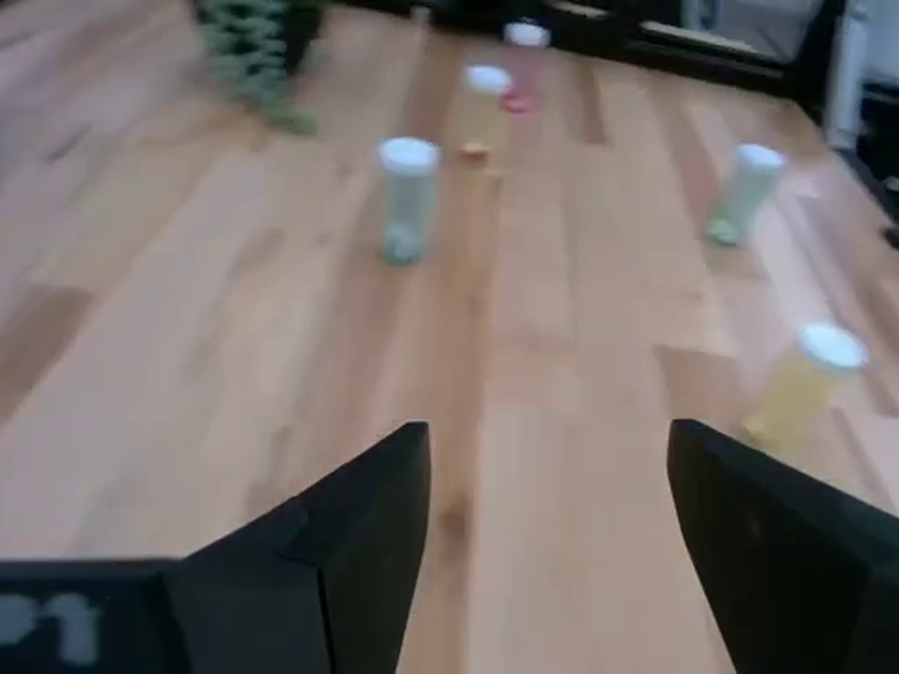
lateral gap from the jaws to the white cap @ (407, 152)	6 centimeters to the left
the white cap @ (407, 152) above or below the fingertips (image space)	Above
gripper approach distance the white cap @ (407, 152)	21 centimeters
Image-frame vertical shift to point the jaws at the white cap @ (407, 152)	Up
